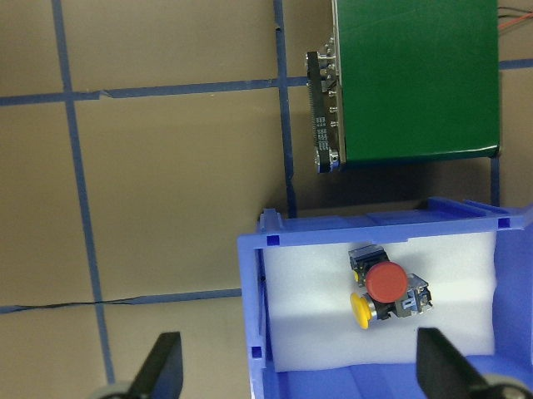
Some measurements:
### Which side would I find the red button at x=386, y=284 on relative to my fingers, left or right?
right

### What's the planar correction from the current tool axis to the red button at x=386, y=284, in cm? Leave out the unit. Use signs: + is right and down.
[9.6, 4.1]

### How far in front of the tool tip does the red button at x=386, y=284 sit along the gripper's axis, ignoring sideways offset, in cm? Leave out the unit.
19.6

